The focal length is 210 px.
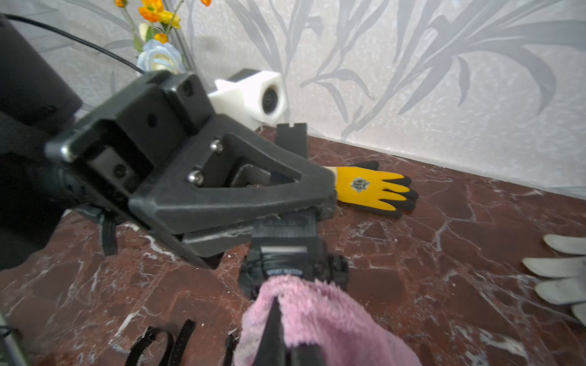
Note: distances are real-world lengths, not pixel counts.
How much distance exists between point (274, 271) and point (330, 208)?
1.45 inches

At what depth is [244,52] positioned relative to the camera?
0.636 meters

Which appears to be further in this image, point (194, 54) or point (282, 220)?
point (194, 54)

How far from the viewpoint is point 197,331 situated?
13.33 inches

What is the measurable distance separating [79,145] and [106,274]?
0.488 metres

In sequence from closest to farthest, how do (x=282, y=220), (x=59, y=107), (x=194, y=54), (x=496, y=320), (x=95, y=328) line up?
(x=282, y=220)
(x=59, y=107)
(x=496, y=320)
(x=95, y=328)
(x=194, y=54)

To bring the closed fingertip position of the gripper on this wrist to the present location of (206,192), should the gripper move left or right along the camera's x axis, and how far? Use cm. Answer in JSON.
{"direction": "left", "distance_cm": 3.6}

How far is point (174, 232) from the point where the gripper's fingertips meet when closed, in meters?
0.061

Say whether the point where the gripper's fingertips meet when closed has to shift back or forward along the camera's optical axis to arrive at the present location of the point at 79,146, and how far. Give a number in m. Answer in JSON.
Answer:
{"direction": "back", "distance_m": 0.017}

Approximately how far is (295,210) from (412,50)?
506 mm

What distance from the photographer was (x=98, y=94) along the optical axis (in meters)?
0.590

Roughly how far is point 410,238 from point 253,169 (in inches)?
15.40

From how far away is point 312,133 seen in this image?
68.0 centimetres

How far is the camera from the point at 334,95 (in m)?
0.576

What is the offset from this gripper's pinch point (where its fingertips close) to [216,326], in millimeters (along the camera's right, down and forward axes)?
(-115, 168, 245)

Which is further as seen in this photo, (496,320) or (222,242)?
(496,320)

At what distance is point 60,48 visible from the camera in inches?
19.91

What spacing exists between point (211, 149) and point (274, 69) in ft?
1.976

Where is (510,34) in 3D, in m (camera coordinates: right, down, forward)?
(0.387, -0.241, 0.354)

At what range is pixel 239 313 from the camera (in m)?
0.349

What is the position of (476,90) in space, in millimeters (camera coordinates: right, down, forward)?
(389, -180, 420)

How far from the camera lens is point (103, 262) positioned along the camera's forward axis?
0.444 metres

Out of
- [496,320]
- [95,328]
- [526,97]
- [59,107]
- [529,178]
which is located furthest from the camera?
[529,178]

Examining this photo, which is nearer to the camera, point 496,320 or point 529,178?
point 496,320

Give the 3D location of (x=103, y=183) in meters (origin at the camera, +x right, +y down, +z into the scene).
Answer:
(-0.081, 0.000, 0.091)

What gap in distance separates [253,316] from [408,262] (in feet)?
1.251

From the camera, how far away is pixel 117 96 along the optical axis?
96mm
